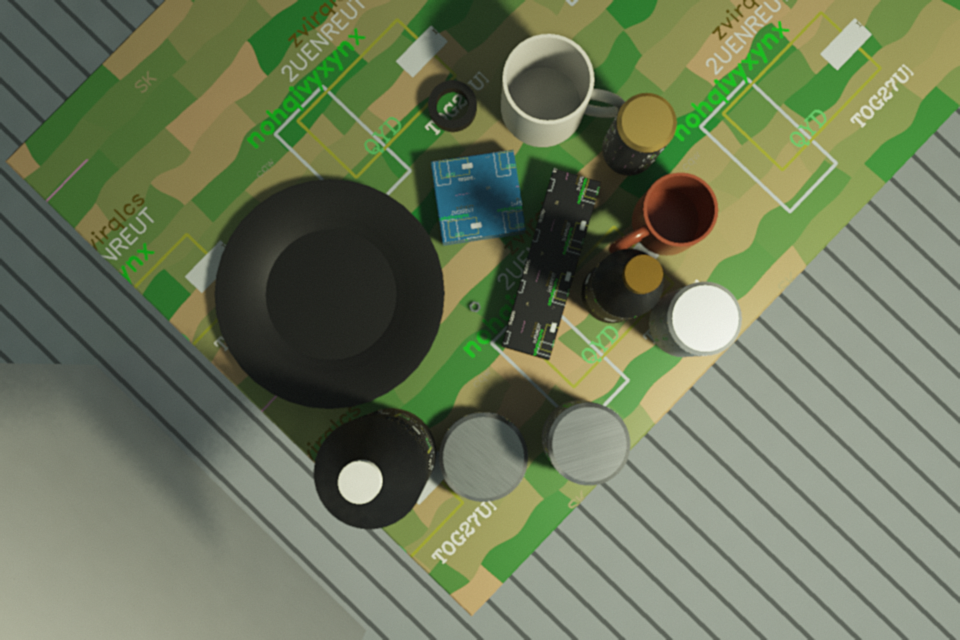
Q1. In terms of distance to the camera, which is greater: the bottle located at (375, 468) or the spot at pixel (502, 33)?
A1. spot at pixel (502, 33)

Q2. The can located at (696, 320) and the spot at pixel (751, 205): distance in millimetres? No need to be exact. Leave out the unit.
A2. 188

Q3. depth of the can located at (696, 320)
(Unit: millimetres) No need to be exact. Leave out the unit.
A3. 1044

Q4. Pick the nearer of the spot at pixel (476, 449) and the spot at pixel (882, 311).
A4. spot at pixel (476, 449)

Q5. Give the 3D distance separating the box located at (551, 264) and the bottle located at (375, 468). (Unit: millimetres) No need to be exact. Leave out the unit.
A5. 350

